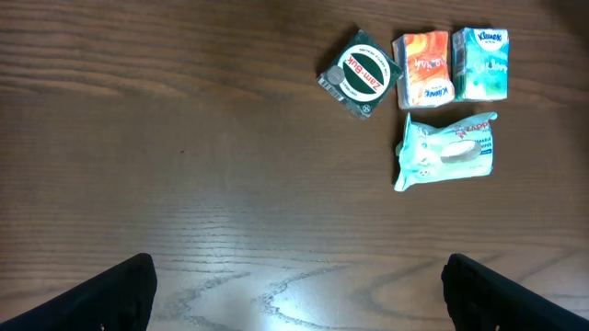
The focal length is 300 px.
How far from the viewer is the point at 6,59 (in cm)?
27.0

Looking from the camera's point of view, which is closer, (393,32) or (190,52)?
(190,52)

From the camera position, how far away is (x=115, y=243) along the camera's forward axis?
29.4cm

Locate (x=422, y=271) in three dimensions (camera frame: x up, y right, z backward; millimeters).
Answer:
(-123, 147, -347)

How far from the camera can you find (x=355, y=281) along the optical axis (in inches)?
13.18

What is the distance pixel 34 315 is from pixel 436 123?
0.358 metres

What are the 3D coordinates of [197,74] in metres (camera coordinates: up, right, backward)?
(0.091, -0.099, -0.296)

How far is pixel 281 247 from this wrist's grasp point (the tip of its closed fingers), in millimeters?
231

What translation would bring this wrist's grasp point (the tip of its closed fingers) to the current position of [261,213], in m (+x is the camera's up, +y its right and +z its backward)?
(-0.016, -0.036, -0.219)

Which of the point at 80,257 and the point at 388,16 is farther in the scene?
the point at 388,16

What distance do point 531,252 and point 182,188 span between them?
0.422 metres

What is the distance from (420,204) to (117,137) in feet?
1.075

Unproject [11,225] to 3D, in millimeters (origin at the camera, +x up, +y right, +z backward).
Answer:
(-56, -268, -278)

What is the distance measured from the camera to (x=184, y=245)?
30.4 centimetres

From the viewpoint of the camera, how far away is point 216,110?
30.1 centimetres

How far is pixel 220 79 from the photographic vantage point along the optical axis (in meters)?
0.299

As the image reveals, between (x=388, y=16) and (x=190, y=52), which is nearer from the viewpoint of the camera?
(x=190, y=52)

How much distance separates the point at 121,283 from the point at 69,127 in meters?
0.270

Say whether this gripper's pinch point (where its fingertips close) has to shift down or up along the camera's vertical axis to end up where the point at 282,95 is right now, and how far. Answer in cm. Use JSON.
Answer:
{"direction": "up", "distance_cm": 10.7}

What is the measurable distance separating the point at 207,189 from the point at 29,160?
6.48 inches

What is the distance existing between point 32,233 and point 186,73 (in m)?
0.211

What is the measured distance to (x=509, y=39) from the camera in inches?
13.64

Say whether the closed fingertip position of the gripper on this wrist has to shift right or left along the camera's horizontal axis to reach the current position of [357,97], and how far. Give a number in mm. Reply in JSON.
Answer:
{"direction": "right", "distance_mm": 61}

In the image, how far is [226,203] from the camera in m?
0.308

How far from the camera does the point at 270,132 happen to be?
31.0 cm
